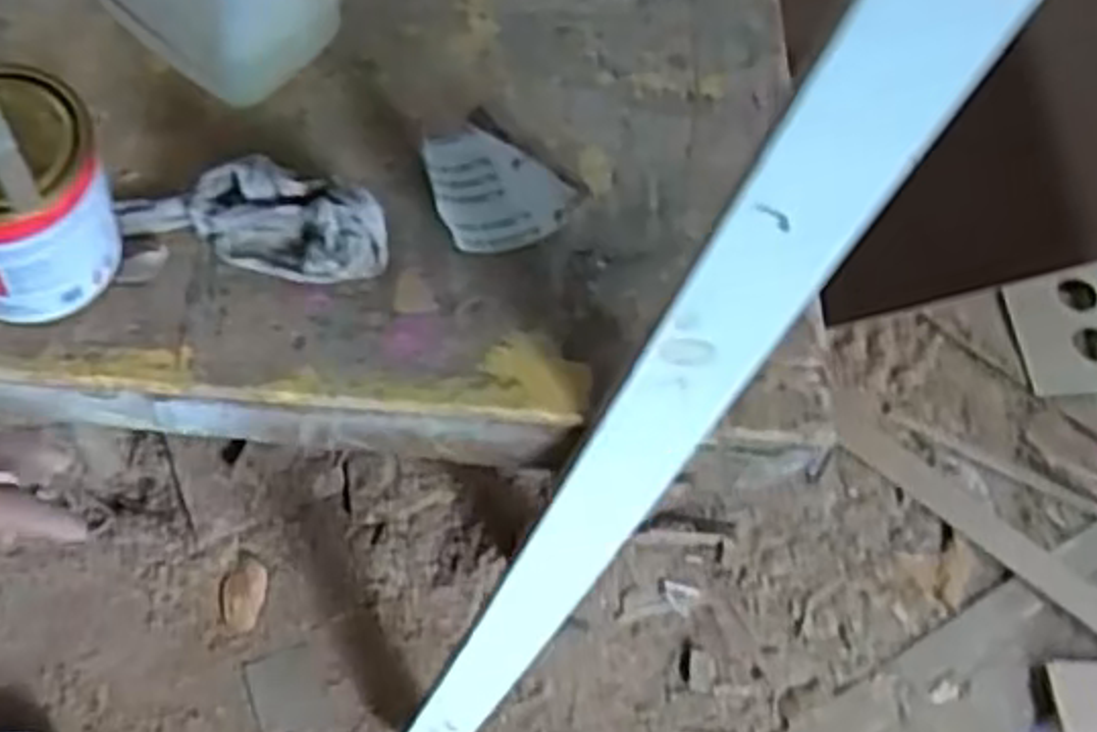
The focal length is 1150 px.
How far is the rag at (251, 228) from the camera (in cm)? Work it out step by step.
Edges: (117, 201), (378, 276)
Real size ≈ 18.2 cm
Size in the image = sqrt((378 - 117)^2 + (276 - 201)^2) = 272 px
Depth = focal length * real size / size in the image = 1150 * 18.2 / 272 = 76.9 cm
